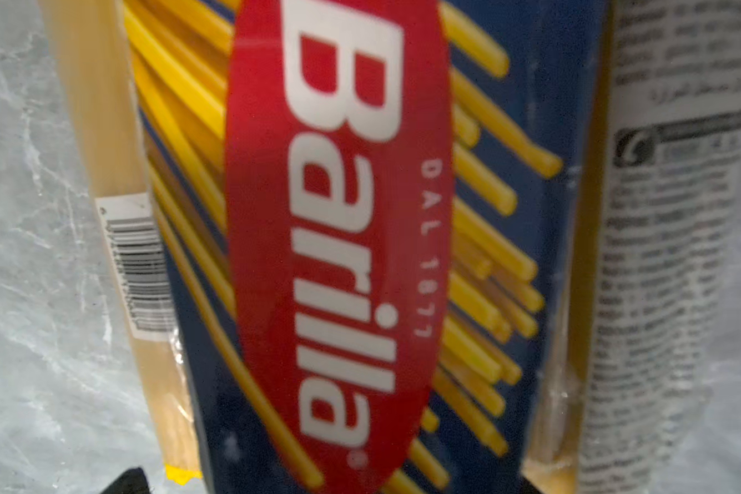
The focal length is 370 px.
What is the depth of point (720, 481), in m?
0.128
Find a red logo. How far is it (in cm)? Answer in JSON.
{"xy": [338, 112], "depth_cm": 4.8}
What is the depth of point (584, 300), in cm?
8.0
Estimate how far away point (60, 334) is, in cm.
15.1
